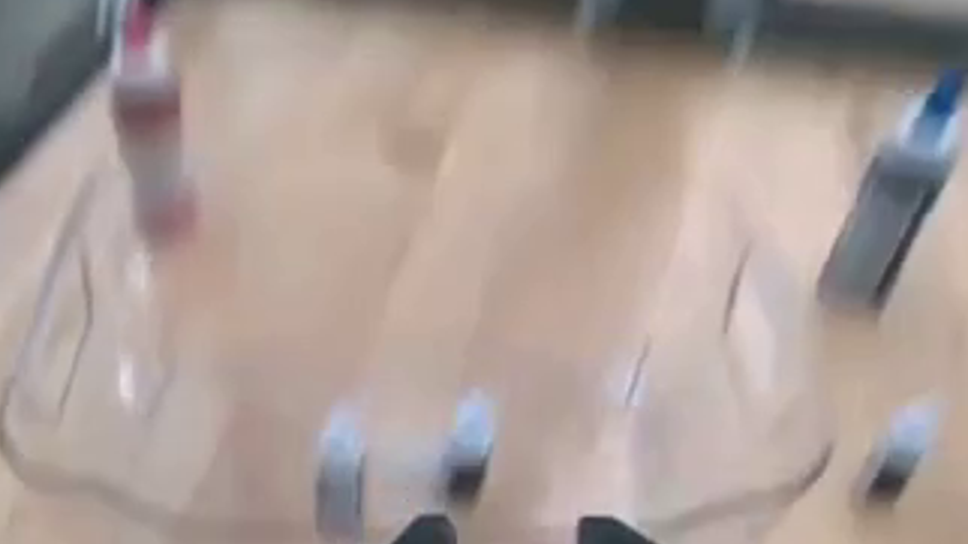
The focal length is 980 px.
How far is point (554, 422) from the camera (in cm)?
43.2
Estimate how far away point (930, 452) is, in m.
0.426
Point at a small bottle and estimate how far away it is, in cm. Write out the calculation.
Position in the image: (912, 163)
Opposite edges: (842, 304), (958, 73)
Span in pixels = sqrt((958 - 842)^2 + (304 - 73)^2) = 258 px
True span ≈ 11.7 cm
Depth = focal length * true span / span in pixels = 980 * 11.7 / 258 = 44.4 cm
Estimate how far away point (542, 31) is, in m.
0.685
